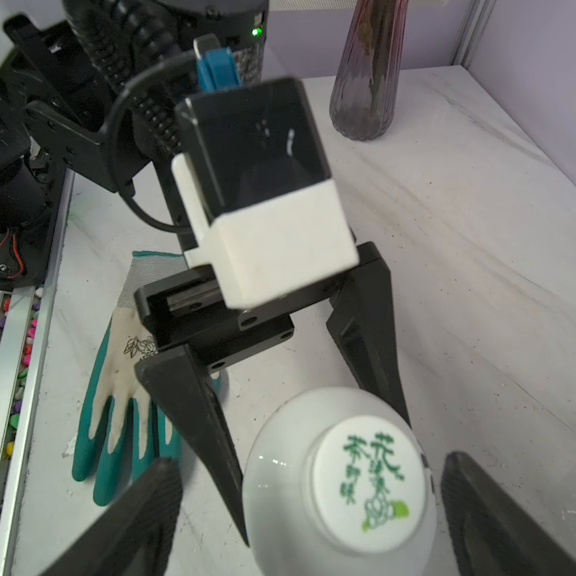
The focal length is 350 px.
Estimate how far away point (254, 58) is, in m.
0.16
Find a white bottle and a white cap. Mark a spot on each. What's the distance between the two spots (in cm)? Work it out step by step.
White bottle: at (336, 487), depth: about 8.6 cm
White cap: at (367, 468), depth: about 8.8 cm
Gap in the image plane: about 0.9 cm
Depth gap = 8.8 - 8.6 = 0.2 cm
Distance = sqrt(gap in the image plane^2 + depth gap^2) = sqrt(0.9^2 + 0.2^2) = 0.9 cm
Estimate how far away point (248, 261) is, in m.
0.08
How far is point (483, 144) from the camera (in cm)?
56.4
